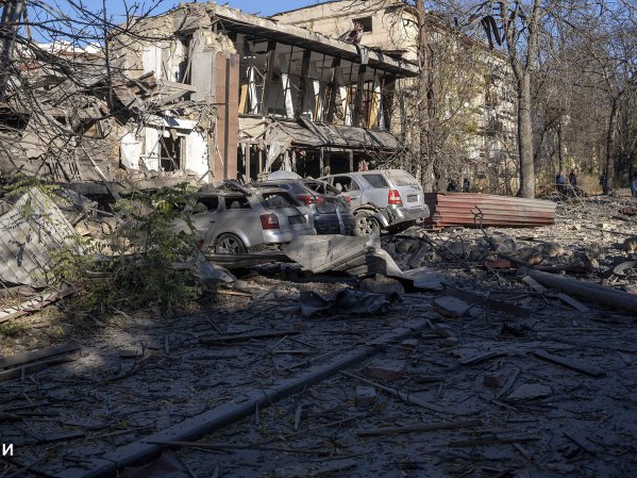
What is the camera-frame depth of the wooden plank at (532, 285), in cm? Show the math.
Edge pixels: (521, 276), (545, 293)
Actual size across the line of sight ≈ 40.2 cm
Size in the image = √((545 − 521)² + (293 − 276)²) = 29 px
Focal length ≈ 650 px
Depth = focal length × actual size / size in the image = 650 × 40.2 / 29 = 901.0 cm
